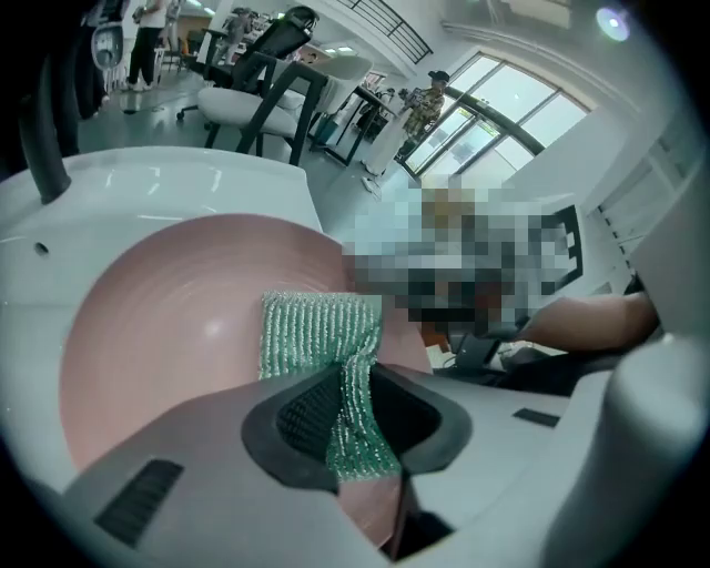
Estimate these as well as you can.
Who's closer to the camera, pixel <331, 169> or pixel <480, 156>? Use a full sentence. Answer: Of pixel <480, 156> and pixel <331, 169>, the one nearer the lens is pixel <331, 169>.
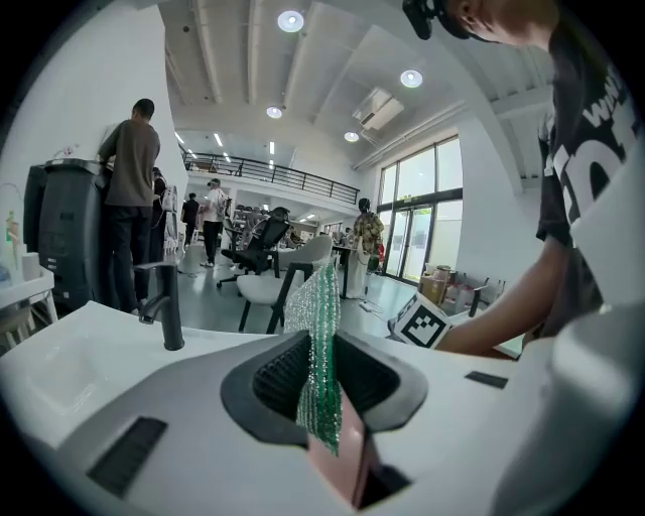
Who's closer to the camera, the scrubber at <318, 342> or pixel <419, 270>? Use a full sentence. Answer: Of pixel <419, 270> and the scrubber at <318, 342>, the one nearer the lens is the scrubber at <318, 342>.
